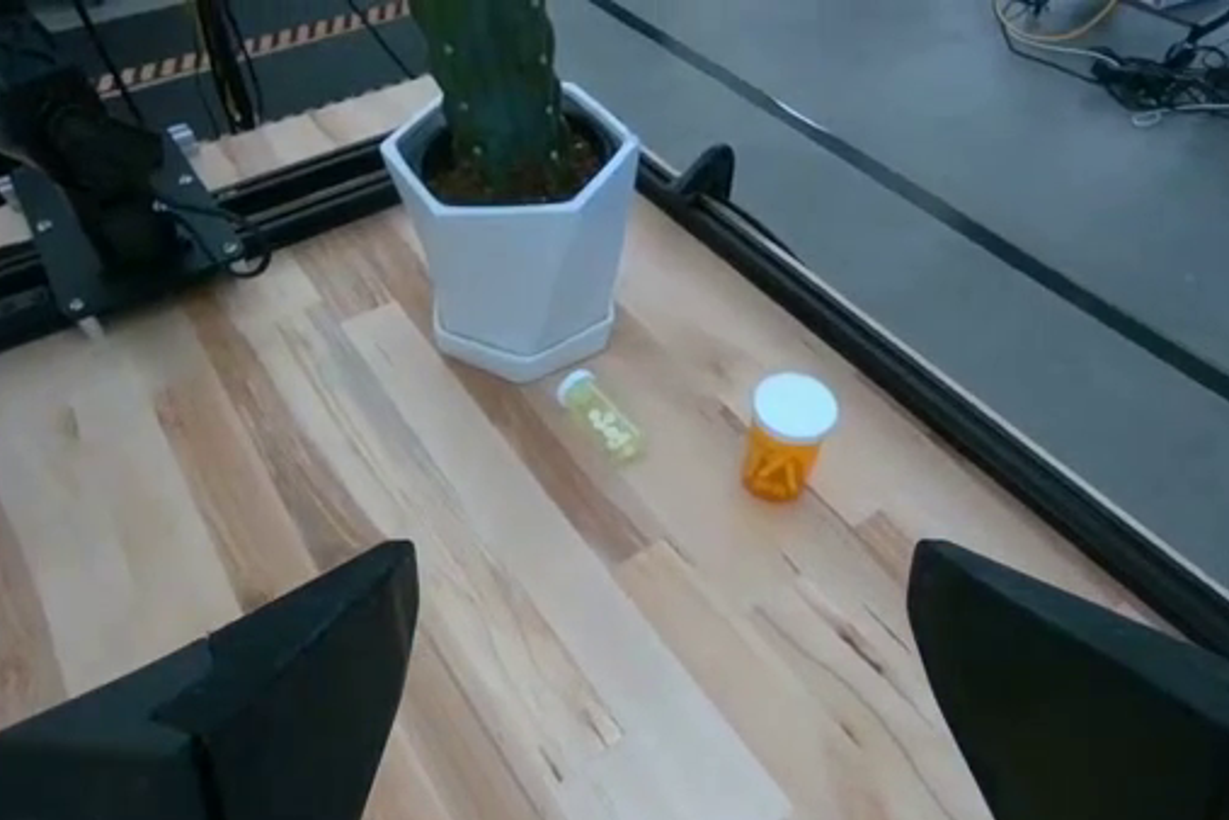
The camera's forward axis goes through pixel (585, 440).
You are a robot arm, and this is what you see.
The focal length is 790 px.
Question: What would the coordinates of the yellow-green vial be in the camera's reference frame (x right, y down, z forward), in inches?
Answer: (0.1, -0.6, 19.7)

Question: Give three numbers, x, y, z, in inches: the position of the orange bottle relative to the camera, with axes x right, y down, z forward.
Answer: (3.9, -0.1, 16.3)

